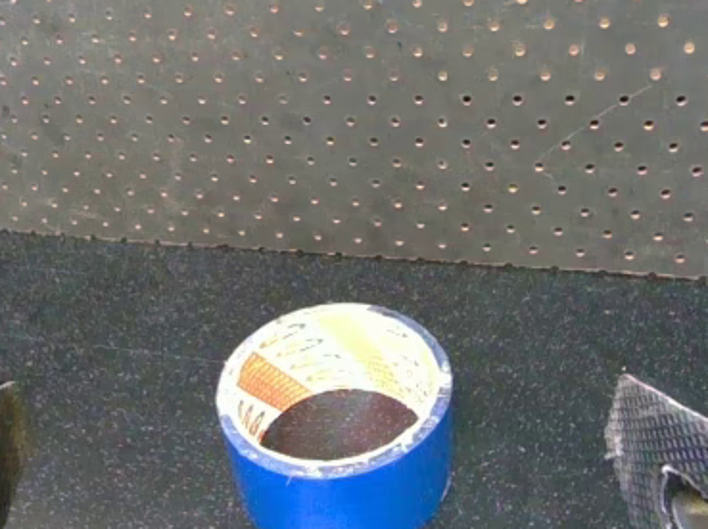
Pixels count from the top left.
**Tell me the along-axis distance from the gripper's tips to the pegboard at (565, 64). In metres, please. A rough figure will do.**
0.25 metres

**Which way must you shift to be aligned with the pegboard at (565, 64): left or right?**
right

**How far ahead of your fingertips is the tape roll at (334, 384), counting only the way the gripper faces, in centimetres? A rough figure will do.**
13 centimetres

